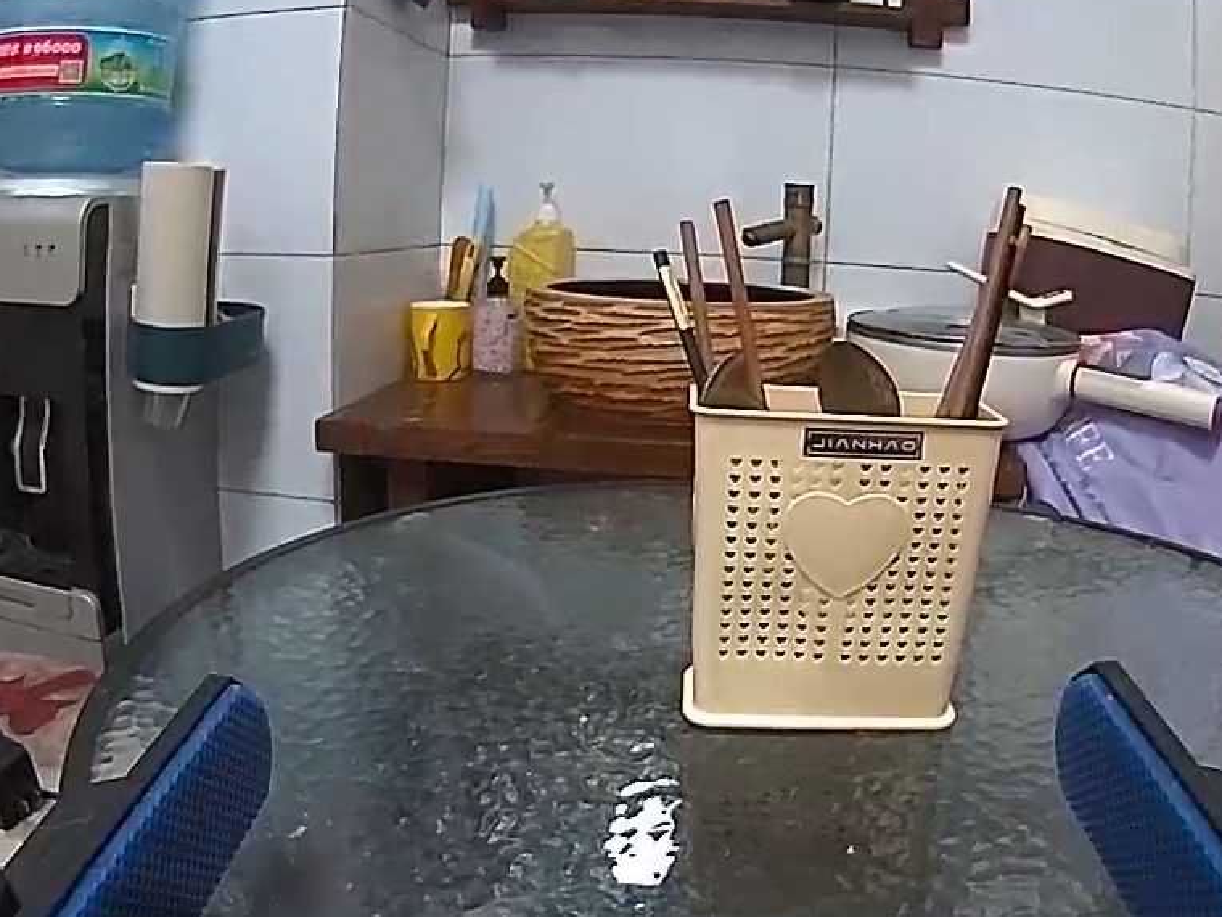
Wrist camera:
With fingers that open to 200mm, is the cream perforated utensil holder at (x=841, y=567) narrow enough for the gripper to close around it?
Yep.

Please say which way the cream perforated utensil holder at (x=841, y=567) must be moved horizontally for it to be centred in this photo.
Left.

